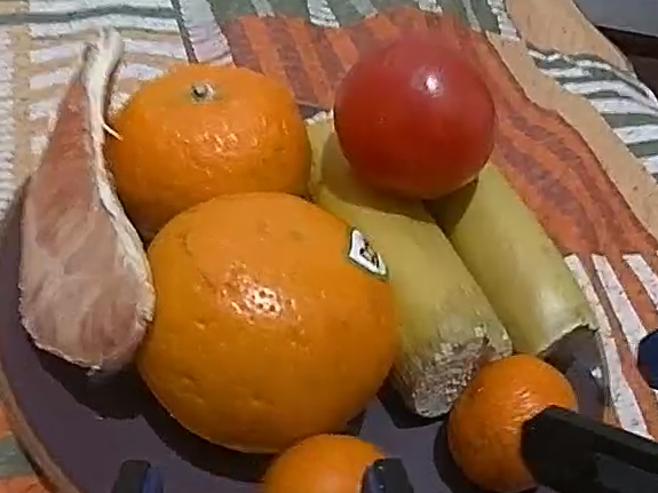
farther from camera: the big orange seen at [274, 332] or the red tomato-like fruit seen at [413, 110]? the red tomato-like fruit
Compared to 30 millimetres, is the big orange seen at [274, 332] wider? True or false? true
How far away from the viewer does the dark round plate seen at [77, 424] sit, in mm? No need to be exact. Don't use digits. one hundred sixty-nine millimetres
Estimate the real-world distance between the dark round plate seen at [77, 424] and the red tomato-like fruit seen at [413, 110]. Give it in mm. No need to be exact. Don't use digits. one hundred twenty-four millimetres
